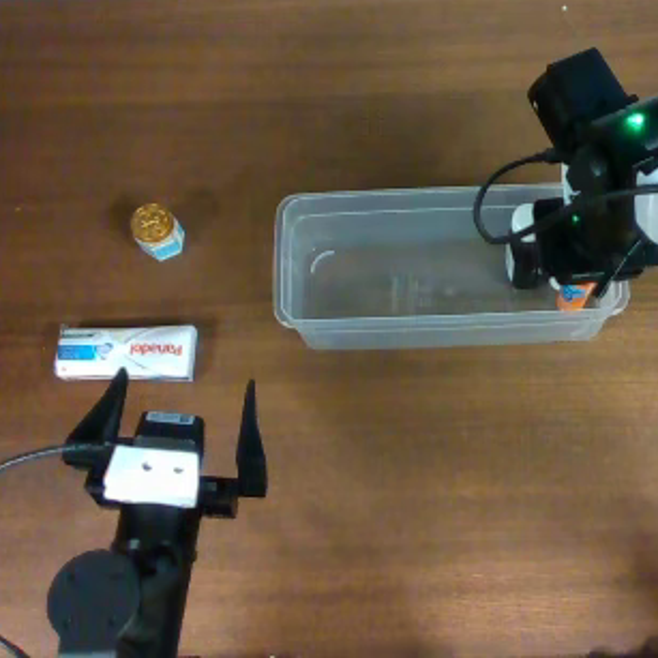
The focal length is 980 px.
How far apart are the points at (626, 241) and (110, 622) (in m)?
0.430
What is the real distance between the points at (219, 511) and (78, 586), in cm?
14.3
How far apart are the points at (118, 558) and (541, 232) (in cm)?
38.3
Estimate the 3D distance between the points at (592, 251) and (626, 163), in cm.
16.4
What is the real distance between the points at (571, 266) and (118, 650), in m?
0.412
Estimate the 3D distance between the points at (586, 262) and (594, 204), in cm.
13.9
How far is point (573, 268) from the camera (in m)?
0.762
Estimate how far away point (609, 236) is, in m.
0.707
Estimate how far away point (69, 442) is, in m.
0.699
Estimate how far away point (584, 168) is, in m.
0.616
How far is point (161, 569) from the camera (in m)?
0.675
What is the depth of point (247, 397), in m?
0.753
